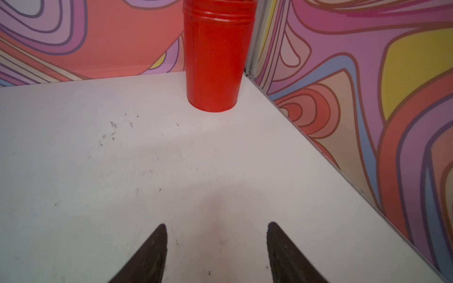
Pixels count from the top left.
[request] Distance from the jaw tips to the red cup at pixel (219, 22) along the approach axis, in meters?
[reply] 0.202
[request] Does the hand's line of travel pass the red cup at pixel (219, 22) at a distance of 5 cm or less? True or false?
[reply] False
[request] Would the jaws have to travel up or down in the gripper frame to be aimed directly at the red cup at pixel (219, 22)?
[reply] up
